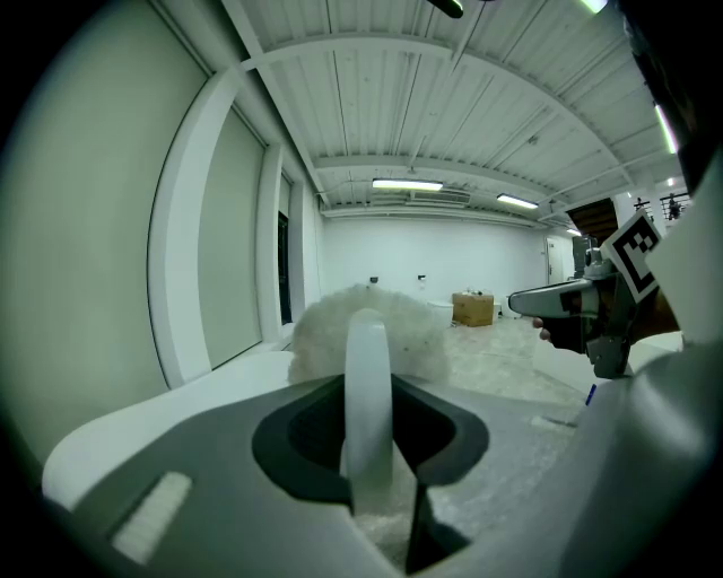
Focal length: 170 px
- Let me know whether the point at (328, 171) is farther from the camera than 120 cm.
- yep
- Let me know the depth of the pale handle at (367, 396). [cm]
- approximately 8 cm
- At what distance from the camera does the point at (498, 276) appear, in cm?
- approximately 355 cm
- depth from camera for the point at (266, 329)
[cm]
- approximately 146 cm
- Given the point at (235, 301) and the point at (400, 239), return the one farther from the camera.
- the point at (400, 239)
- Between the point at (491, 215) and the point at (384, 393), what's closest to the camera?
- the point at (384, 393)
- Work out how far the pale handle at (367, 396) is from the point at (328, 171). [cm]
- approximately 274 cm
